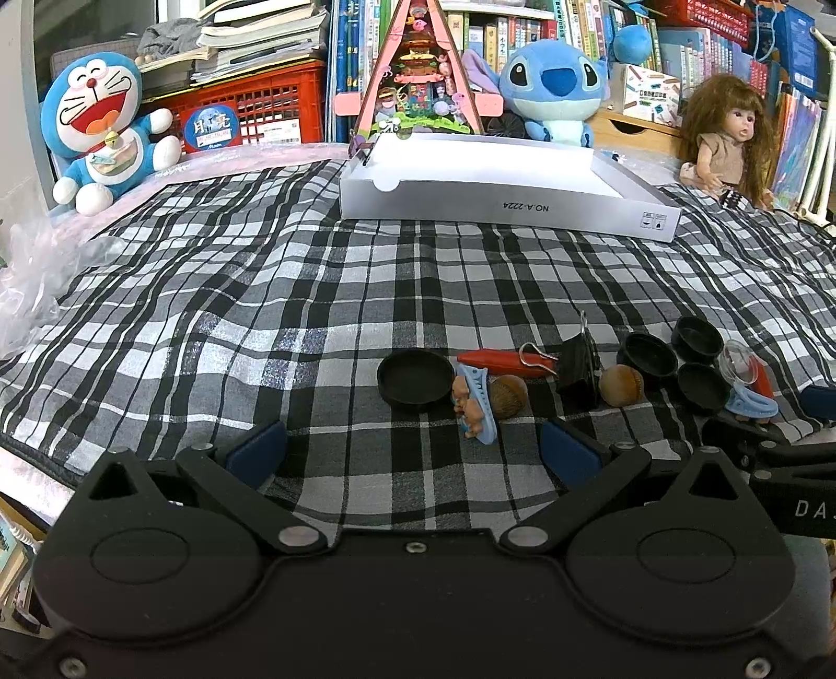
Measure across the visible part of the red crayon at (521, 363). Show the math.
Real size ≈ 4.4 cm
Edge pixels: (461, 363), (555, 364)
Size in pixels = √((555 − 461)² + (364 − 363)²) = 94 px
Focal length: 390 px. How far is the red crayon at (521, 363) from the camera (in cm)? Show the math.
Distance from the camera = focal length × real size ÷ size in pixels = 390 × 4.4 ÷ 94 = 18.3 cm
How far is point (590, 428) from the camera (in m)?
0.152
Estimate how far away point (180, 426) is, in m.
0.147
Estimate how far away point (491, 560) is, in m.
0.053
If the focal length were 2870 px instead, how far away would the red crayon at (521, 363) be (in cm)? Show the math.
Distance from the camera = focal length × real size ÷ size in pixels = 2870 × 4.4 ÷ 94 = 134.3 cm
